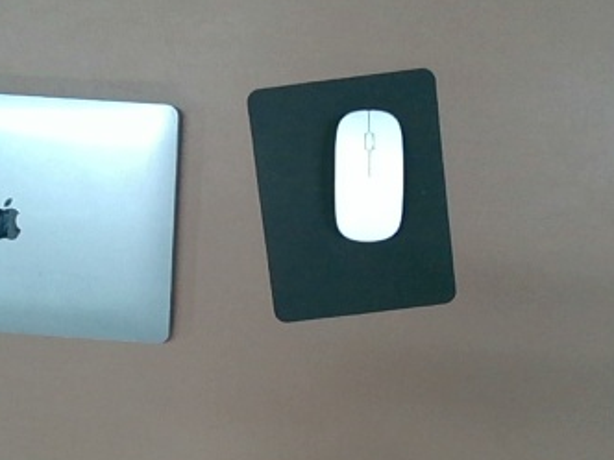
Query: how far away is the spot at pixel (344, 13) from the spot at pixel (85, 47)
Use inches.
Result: 8.9 in
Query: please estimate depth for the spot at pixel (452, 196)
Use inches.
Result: 25.1 in
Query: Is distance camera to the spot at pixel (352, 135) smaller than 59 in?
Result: yes
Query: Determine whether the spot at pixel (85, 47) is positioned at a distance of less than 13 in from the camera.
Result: no
